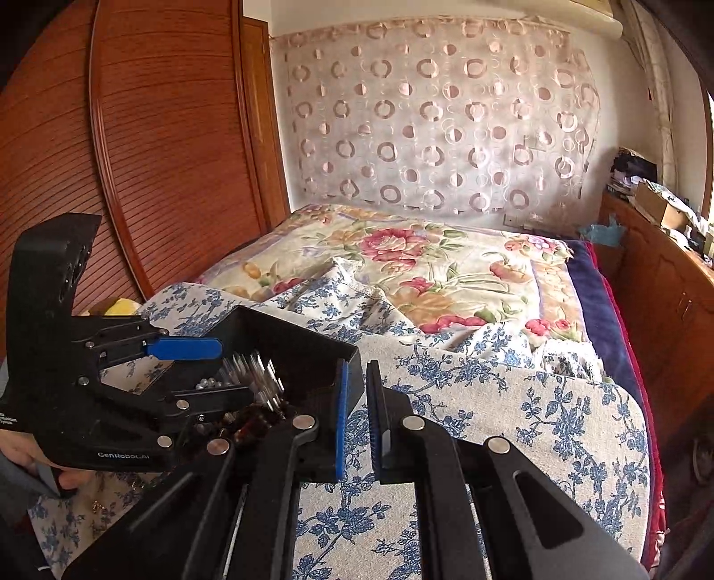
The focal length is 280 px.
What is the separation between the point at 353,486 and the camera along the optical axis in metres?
0.156

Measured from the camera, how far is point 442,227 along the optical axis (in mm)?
1163

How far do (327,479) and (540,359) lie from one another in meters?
0.611

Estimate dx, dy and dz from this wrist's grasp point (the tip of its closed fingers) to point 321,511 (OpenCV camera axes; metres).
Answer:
(-0.024, 0.102, 0.013)

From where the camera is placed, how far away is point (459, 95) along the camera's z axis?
1310 millimetres

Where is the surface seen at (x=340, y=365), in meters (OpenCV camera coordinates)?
(-0.006, 0.027, 0.114)

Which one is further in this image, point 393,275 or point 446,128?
point 446,128

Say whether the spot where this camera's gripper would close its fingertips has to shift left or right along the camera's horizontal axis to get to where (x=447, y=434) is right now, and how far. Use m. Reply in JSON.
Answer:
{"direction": "right", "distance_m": 0.026}

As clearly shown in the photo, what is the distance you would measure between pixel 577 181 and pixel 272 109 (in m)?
2.313

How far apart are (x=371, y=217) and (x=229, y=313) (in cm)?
116.9

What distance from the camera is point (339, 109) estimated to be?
165.4 cm

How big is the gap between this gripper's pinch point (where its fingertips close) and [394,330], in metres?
0.498

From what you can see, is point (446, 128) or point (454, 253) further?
point (446, 128)

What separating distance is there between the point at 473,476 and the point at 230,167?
1292 mm

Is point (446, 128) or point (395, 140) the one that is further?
point (395, 140)

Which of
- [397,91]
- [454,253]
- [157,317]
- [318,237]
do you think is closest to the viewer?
[157,317]

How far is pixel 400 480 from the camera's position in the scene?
6.8 cm

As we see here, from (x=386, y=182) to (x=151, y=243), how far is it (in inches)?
63.62

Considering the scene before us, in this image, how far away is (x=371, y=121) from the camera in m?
1.641

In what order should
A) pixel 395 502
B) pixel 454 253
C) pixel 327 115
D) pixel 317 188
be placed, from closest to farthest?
pixel 395 502 < pixel 454 253 < pixel 327 115 < pixel 317 188

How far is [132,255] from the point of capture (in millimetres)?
686

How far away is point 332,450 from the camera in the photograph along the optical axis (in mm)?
71

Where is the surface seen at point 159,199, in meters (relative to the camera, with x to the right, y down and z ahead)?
(-0.693, -0.360, 0.746)

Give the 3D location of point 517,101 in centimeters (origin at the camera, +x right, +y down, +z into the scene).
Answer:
(103.1, -126.6, 116.5)

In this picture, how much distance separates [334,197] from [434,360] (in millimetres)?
2083

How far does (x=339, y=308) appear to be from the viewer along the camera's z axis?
73.8cm

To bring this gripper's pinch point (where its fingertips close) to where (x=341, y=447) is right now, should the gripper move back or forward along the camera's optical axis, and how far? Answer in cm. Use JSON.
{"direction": "back", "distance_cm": 5.6}
